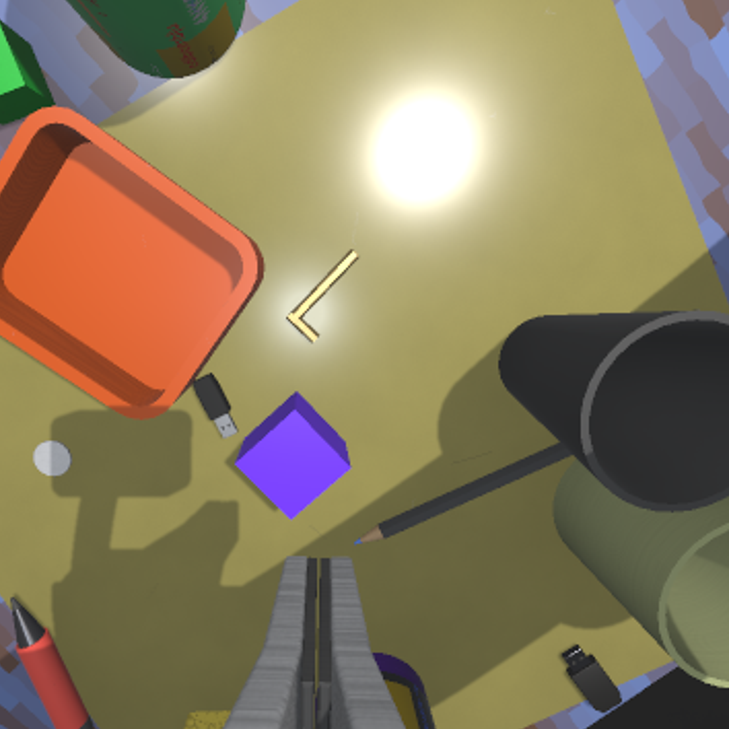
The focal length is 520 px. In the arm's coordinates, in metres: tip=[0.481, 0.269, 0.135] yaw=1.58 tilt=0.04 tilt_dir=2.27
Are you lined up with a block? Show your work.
Block: pixel (293, 456)
Going straight down, the gripper lands at: (313, 431)
Error right in the picture: about -0.009 m
Error up in the picture: about -0.013 m
Picture right, in the arm's axes = (cos(yaw), sin(yaw)) = (cos(1.58), sin(1.58)) = (-0.009, 1.000)
Picture up, in the arm's axes = (-sin(yaw), cos(yaw)) = (-1.000, -0.009)
Move = error right * picture right + error up * picture up = -0.009 * (-0.009, 1.000) + (-0.013) * (-1.000, -0.009) = (0.013, -0.009) m
Goal = tip + move = (0.481, 0.269) + (0.013, -0.009) = (0.494, 0.260) m
Distance to move = sqrt(0.013^2 + (-0.009)^2) = 0.016 m
Lined up (within 0.02 m)? 0.016 < 0.02, so yes
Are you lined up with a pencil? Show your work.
Pencil: pixel (466, 493)
Going straight down, the gripper lands at: (313, 431)
Error right in the picture: about 0.086 m
Error up in the picture: about -0.045 m
Picture right, in the arm's axes = (cos(yaw), sin(yaw)) = (cos(1.58), sin(1.58)) = (-0.009, 1.000)
Picture up, in the arm's axes = (-sin(yaw), cos(yaw)) = (-1.000, -0.009)
Move = error right * picture right + error up * picture up = 0.086 * (-0.009, 1.000) + (-0.045) * (-1.000, -0.009) = (0.044, 0.086) m
Goal = tip + move = (0.481, 0.269) + (0.044, 0.086) = (0.525, 0.355) m
Distance to move = sqrt(0.044^2 + 0.086^2) = 0.097 m
Lined up (within 0.02 m)? 0.097 >= 0.02, so no
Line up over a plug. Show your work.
Plug: pixel (215, 404)
Going straight down, the gripper lands at: (313, 431)
Error right in the picture: about -0.051 m
Error up in the picture: about 0.004 m
Picture right, in the arm's axes = (cos(yaw), sin(yaw)) = (cos(1.58), sin(1.58)) = (-0.009, 1.000)
Picture up, in the arm's axes = (-sin(yaw), cos(yaw)) = (-1.000, -0.009)
Move = error right * picture right + error up * picture up = -0.051 * (-0.009, 1.000) + 0.004 * (-1.000, -0.009) = (-0.004, -0.051) m
Goal = tip + move = (0.481, 0.269) + (-0.004, -0.051) = (0.477, 0.218) m
Distance to move = sqrt((-0.004)^2 + (-0.051)^2) = 0.051 m
Lined up before moving (within 0.02 m)? 0.051 >= 0.02, so no
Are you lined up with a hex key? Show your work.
Hex key: pixel (318, 295)
Going straight down, the gripper lands at: (313, 431)
Error right in the picture: about 0.003 m
Error up in the picture: about 0.062 m
Picture right, in the arm's axes = (cos(yaw), sin(yaw)) = (cos(1.58), sin(1.58)) = (-0.009, 1.000)
Picture up, in the arm's axes = (-sin(yaw), cos(yaw)) = (-1.000, -0.009)
Move = error right * picture right + error up * picture up = 0.003 * (-0.009, 1.000) + 0.062 * (-1.000, -0.009) = (-0.062, 0.002) m
Goal = tip + move = (0.481, 0.269) + (-0.062, 0.002) = (0.419, 0.271) m
Distance to move = sqrt((-0.062)^2 + 0.002^2) = 0.062 m
Lined up (within 0.02 m)? 0.062 >= 0.02, so no
